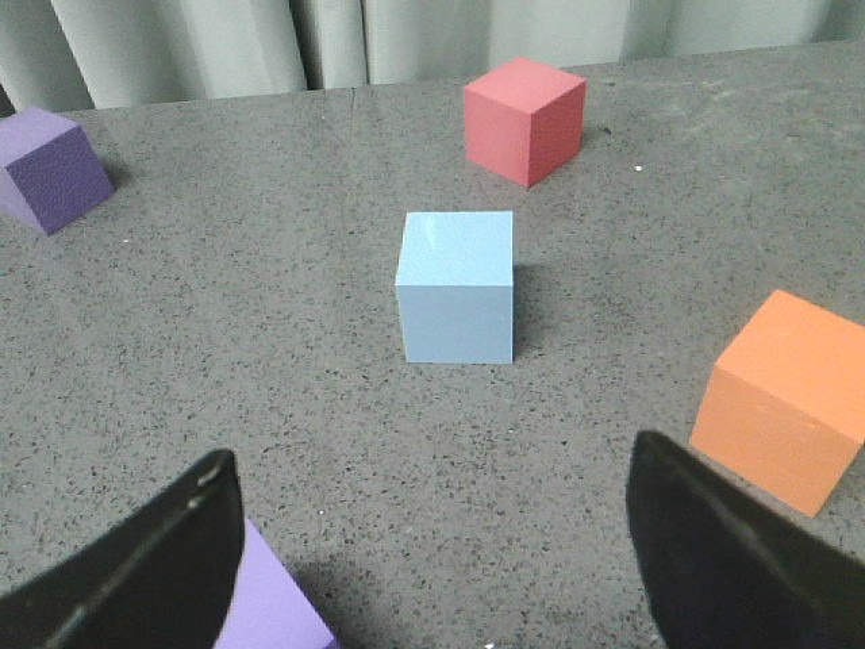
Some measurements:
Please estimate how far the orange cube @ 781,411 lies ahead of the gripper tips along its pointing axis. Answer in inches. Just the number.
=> 5.6
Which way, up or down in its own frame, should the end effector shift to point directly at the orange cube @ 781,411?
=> down
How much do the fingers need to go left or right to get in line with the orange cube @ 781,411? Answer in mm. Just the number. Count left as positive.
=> -139
